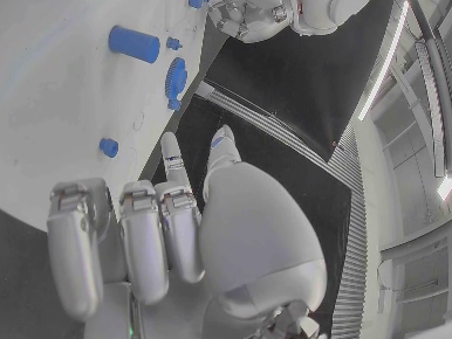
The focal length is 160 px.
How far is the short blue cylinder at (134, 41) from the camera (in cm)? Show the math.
Physical size: about 1.5 cm
Edge pixels: (130, 56), (137, 31)
Size in pixels = sqrt((137 - 130)^2 + (56 - 31)^2) = 26 px
Distance = focal length * physical size / size in pixels = 160 * 1.5 / 26 = 9.2 cm
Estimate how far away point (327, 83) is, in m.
0.834
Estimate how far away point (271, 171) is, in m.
0.934
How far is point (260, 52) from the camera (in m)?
0.888
